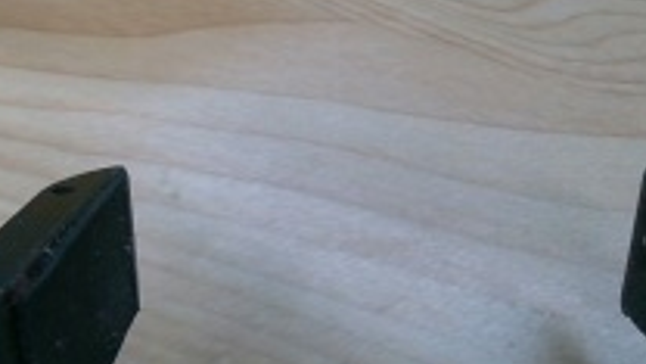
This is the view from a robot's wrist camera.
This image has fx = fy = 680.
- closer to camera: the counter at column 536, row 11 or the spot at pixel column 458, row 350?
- That would be the spot at pixel column 458, row 350.
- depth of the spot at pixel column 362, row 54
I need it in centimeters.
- The depth is 14.7 centimeters.
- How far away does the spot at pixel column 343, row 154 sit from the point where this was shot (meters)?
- The depth is 0.135 meters.
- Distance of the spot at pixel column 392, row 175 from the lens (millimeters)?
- It's 132 millimeters away.
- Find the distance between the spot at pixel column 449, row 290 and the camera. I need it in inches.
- The depth is 4.7 inches.
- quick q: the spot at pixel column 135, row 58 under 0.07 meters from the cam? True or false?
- false
